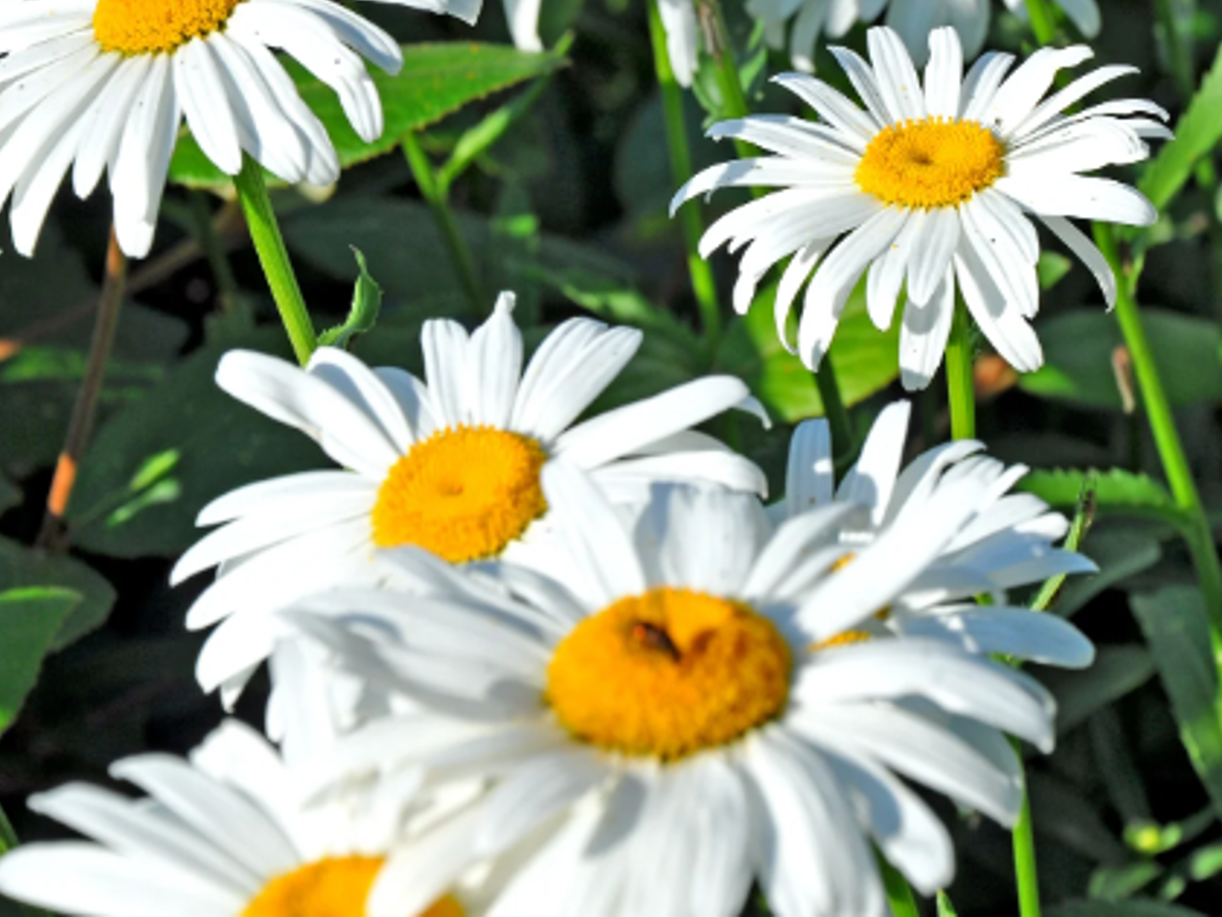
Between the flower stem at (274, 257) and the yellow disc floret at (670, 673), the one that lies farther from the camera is the flower stem.
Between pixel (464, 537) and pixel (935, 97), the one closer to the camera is pixel (464, 537).
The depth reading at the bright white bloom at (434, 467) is 0.367 m.
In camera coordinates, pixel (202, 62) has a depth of 0.393 m.
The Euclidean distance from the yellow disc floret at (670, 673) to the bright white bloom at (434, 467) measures 0.066 m.
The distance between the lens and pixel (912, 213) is 0.398 m.
